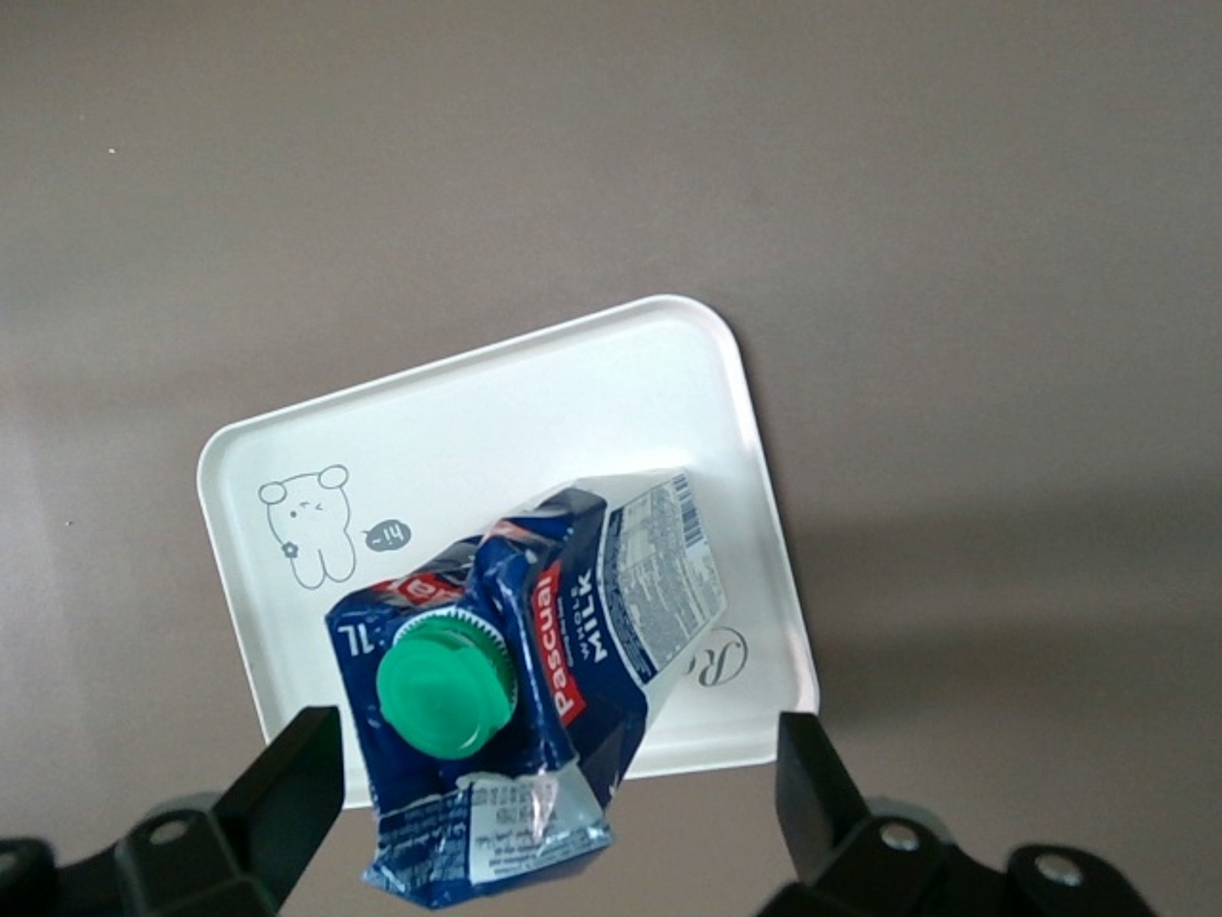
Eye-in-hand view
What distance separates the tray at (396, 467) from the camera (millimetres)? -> 390
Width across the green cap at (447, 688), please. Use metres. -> 0.030
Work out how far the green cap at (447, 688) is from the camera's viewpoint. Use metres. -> 0.165
